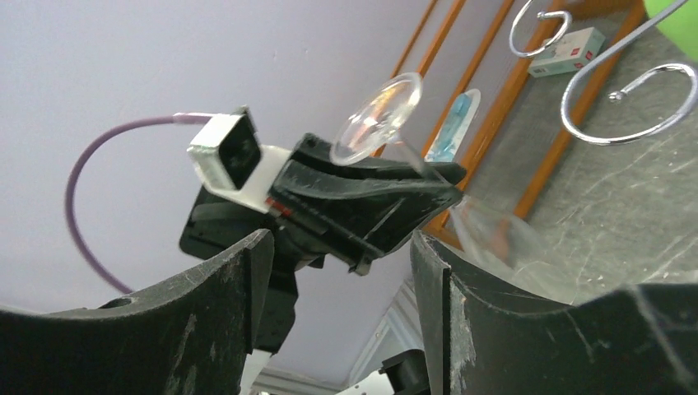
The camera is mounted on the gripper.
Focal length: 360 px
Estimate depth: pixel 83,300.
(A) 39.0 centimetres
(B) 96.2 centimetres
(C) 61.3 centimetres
C
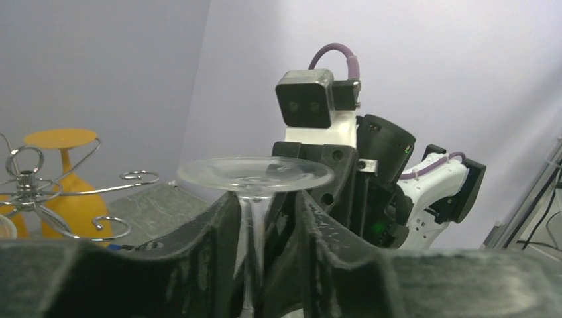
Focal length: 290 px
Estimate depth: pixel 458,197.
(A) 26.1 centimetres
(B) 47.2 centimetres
B
